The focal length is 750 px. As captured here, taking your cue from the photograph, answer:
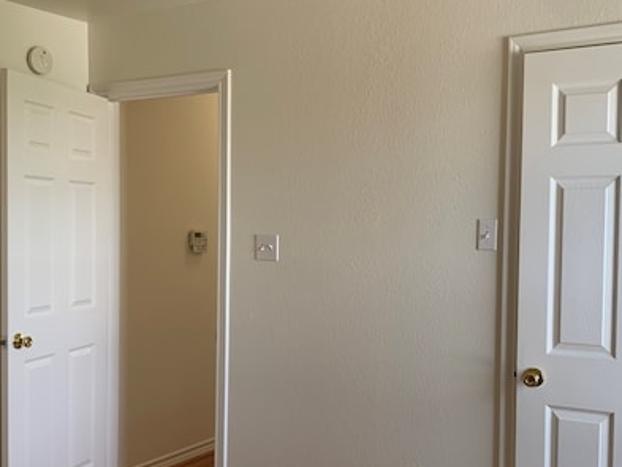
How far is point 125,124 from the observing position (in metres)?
4.09

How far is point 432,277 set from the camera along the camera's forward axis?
2791 mm

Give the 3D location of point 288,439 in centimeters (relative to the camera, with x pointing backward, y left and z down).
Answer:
(-315, 9, 87)

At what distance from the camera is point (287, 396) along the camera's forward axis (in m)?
3.16

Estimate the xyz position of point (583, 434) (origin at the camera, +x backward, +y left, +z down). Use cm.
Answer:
(-247, -91, 67)

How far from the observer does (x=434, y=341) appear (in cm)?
279

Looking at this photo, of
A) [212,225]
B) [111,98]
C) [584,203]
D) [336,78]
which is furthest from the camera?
[212,225]

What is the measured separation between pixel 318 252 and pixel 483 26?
106 cm

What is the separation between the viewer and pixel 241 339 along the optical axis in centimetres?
329

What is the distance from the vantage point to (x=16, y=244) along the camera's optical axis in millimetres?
3132

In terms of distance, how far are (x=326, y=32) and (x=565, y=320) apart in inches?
57.1

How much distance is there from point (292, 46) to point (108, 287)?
59.2 inches

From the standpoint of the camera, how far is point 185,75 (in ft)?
11.3

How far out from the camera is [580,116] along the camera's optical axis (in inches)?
97.9

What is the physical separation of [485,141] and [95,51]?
208cm

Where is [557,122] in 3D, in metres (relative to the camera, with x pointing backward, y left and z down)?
(-2.52, -0.82, -0.36)

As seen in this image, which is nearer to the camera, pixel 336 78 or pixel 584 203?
pixel 584 203

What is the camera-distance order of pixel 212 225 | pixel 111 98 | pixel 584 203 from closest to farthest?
pixel 584 203 < pixel 111 98 < pixel 212 225

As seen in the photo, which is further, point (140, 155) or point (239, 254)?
point (140, 155)

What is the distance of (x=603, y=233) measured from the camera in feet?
8.02

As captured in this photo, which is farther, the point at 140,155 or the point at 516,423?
the point at 140,155

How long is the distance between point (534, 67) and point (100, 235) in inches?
85.0

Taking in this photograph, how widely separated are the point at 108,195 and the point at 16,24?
863mm
